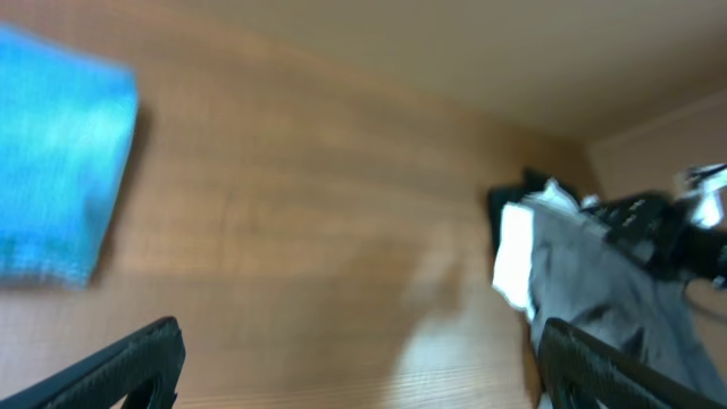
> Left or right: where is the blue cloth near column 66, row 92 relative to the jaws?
left
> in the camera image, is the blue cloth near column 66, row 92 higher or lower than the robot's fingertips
higher
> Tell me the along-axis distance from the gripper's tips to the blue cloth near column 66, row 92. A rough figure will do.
30 centimetres
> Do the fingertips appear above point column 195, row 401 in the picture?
yes
